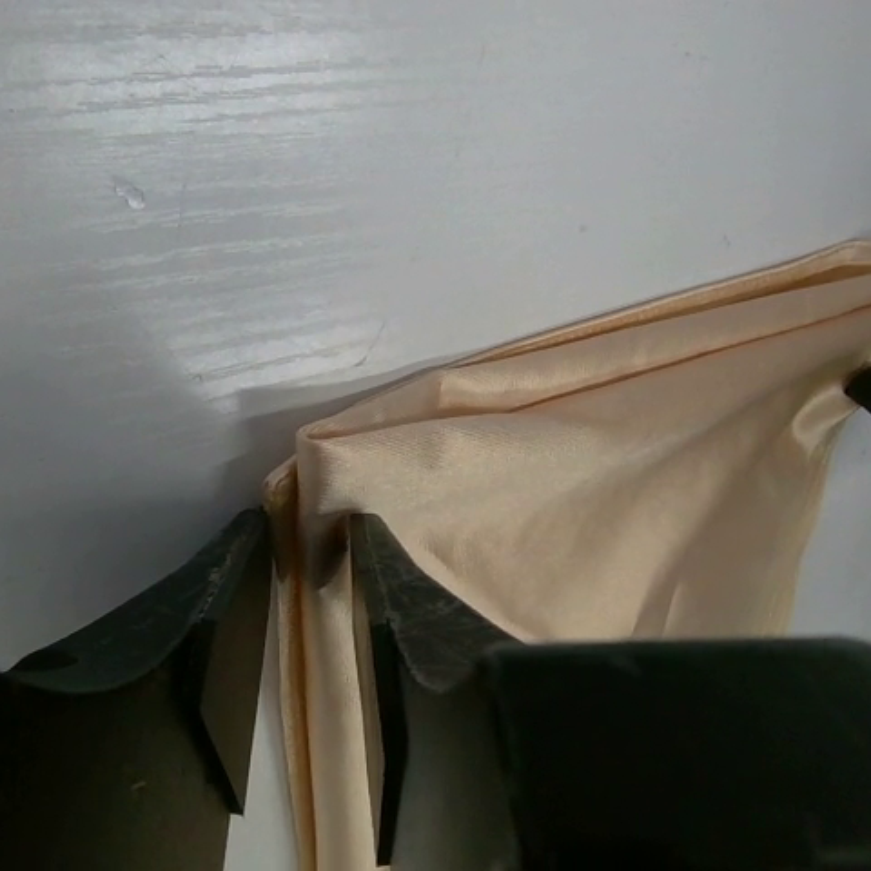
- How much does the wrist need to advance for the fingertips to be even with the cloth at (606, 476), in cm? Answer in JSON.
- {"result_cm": 4.0}
